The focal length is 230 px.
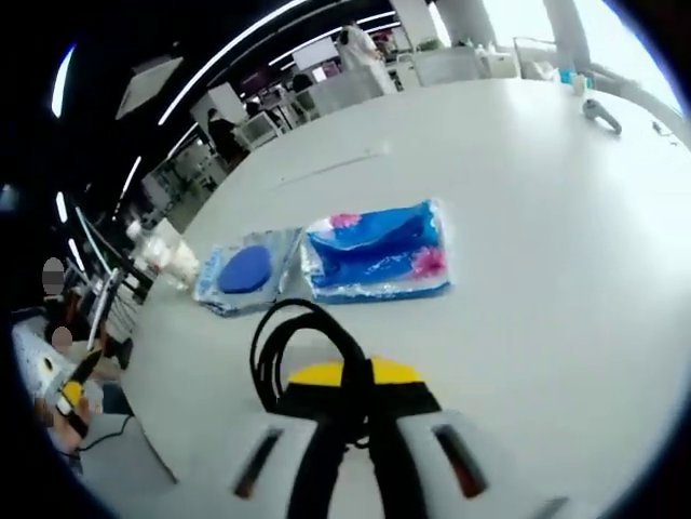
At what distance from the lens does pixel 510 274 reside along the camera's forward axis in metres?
0.15

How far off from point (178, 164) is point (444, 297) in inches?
233.70

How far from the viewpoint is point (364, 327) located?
7.01 inches

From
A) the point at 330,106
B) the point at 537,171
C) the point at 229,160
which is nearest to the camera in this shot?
the point at 537,171

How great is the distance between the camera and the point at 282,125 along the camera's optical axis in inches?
101.14

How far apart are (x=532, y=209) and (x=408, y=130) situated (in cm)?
31.4

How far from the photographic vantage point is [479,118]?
337 mm

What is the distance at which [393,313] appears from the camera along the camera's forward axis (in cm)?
17.6

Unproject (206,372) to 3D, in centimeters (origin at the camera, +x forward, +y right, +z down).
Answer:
(20.9, -17.9, 13.7)

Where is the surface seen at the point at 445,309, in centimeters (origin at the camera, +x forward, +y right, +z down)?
(15.9, 7.0, 3.8)

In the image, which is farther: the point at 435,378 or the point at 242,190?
the point at 242,190

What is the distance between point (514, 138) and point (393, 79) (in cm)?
263.0

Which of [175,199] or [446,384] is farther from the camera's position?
[175,199]

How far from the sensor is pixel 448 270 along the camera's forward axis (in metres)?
0.18

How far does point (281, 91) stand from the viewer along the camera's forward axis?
2596mm

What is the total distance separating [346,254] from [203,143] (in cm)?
593.0

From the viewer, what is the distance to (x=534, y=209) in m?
0.17
